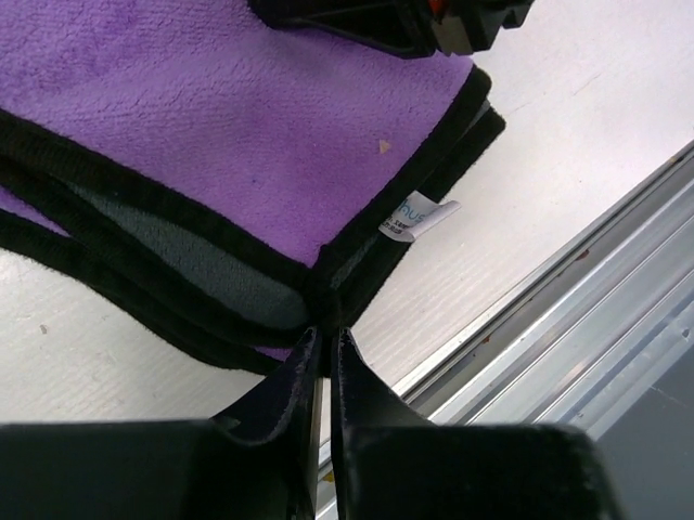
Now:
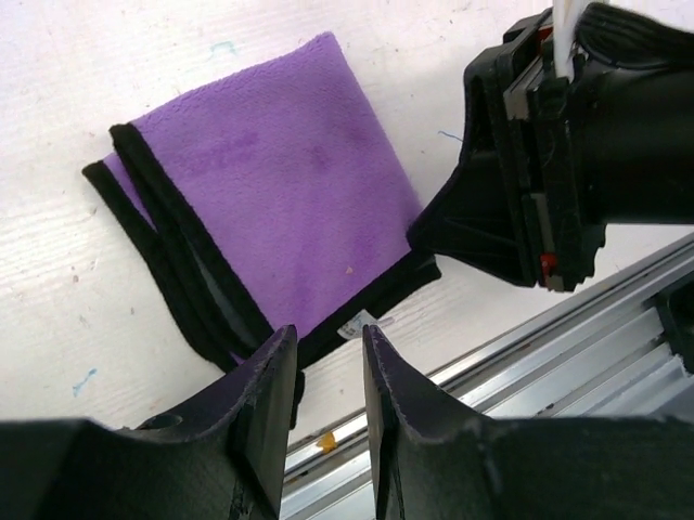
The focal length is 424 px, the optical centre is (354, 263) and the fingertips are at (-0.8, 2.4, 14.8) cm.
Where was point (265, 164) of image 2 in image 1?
[173, 51]
